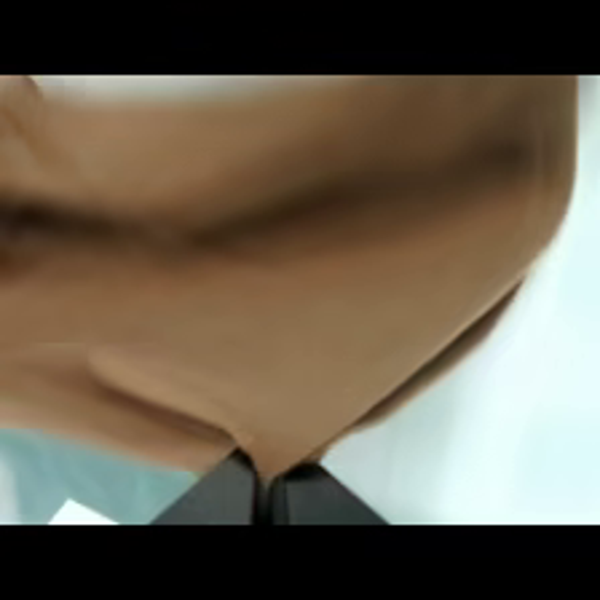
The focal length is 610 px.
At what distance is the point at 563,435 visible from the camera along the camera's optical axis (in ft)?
1.144

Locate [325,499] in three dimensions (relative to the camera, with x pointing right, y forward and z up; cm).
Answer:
(1.5, 14.4, -3.9)

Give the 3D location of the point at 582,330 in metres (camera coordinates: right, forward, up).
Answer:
(0.174, 0.334, 0.001)

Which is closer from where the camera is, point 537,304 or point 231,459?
point 231,459

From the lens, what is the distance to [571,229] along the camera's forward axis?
33.7 centimetres

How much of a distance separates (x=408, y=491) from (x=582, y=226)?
0.189m

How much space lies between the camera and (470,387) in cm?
37.2

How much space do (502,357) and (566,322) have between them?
40 millimetres

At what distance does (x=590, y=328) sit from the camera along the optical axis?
0.331 metres

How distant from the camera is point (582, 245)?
0.331 metres

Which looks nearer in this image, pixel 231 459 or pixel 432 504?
pixel 231 459

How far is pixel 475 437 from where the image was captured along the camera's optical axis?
1.225 ft

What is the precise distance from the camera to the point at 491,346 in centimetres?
36.4

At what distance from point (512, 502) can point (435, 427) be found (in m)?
0.061

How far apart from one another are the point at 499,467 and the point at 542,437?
0.101ft

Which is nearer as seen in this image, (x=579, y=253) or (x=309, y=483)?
(x=309, y=483)

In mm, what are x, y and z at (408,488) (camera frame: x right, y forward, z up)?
(95, 395, -100)

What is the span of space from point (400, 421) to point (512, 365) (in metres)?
0.079

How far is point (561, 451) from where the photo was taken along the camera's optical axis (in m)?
0.350

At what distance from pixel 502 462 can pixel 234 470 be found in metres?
0.257

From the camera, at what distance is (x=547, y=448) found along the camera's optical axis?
354 mm
